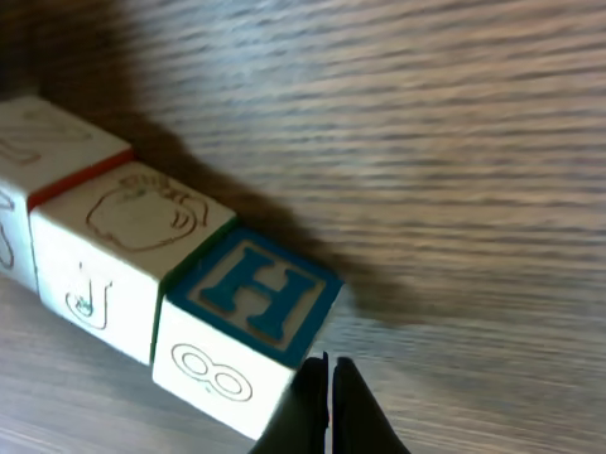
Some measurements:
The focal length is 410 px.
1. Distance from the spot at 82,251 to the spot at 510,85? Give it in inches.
3.3 inches
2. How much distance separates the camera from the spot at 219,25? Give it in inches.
3.1 inches
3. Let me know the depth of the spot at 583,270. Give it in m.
0.075 meters
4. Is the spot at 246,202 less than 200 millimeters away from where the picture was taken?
yes
